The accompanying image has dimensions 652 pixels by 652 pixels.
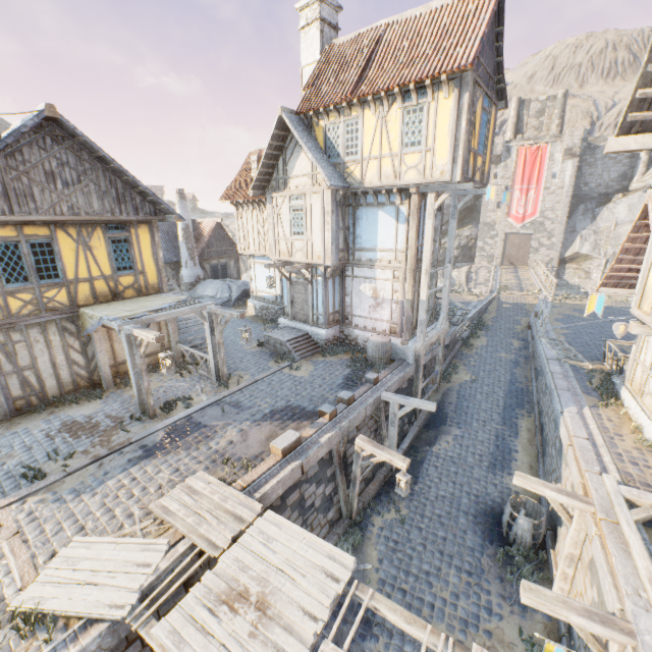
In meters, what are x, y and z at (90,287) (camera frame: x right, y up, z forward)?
(-8.19, 1.33, 11.32)

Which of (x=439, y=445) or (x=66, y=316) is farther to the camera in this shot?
(x=439, y=445)

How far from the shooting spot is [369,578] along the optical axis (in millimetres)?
8672

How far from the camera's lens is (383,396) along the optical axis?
11.1 meters

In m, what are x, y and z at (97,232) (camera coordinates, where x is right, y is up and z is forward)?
(-7.87, 3.21, 11.21)

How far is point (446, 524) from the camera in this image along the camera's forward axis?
33.4 ft

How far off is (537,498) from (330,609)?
9385 mm

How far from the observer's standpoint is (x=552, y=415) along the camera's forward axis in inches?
450

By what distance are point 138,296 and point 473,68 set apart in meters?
13.5

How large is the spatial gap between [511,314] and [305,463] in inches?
805

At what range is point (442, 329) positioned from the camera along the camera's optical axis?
15047 mm

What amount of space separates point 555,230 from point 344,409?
4063 centimetres

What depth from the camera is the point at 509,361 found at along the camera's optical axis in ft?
59.2

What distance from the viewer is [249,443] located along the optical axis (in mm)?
8930

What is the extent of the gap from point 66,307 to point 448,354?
17.5 metres

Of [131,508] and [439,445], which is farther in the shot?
[439,445]

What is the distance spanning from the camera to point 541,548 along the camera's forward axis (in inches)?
369

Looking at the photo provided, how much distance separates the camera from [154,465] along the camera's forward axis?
26.9ft

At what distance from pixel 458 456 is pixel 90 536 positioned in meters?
11.8

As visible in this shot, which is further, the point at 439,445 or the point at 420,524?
the point at 439,445

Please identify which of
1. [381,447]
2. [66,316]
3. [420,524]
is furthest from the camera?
[66,316]

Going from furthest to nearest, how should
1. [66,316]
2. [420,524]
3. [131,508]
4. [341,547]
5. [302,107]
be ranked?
[302,107], [66,316], [420,524], [341,547], [131,508]

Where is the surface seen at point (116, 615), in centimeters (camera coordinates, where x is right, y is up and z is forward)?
(-311, -430, 484)
